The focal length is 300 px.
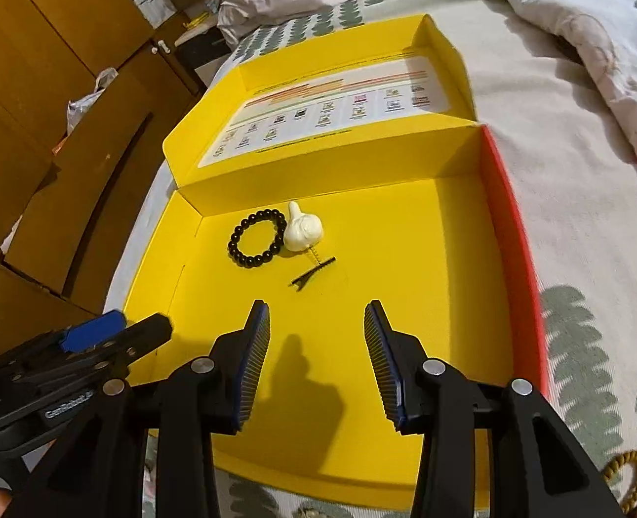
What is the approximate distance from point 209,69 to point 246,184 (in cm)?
142.5

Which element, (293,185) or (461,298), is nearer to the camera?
(461,298)

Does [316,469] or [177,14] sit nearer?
[316,469]

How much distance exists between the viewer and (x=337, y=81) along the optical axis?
0.349m

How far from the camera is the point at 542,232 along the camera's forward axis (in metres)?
0.193

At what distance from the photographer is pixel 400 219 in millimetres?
249

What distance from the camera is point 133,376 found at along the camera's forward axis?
250 millimetres

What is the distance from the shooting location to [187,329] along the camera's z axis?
11.05 inches

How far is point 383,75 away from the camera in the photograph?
1.033 feet

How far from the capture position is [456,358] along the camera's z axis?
0.177 meters

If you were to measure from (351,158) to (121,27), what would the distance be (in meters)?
1.453

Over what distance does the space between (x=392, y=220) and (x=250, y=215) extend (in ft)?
0.488

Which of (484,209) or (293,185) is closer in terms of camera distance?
(484,209)

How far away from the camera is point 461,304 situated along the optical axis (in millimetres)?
193

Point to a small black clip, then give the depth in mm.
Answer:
[305,277], 251 mm

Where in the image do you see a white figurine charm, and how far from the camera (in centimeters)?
(301, 227), 24.3 centimeters

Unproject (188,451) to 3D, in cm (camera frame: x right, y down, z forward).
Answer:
(-2.7, 4.1, 5.1)

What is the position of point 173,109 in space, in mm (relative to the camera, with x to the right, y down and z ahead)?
(-738, -741, 1291)

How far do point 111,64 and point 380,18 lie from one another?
1171 mm

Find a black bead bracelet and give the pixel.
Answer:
(256, 236)
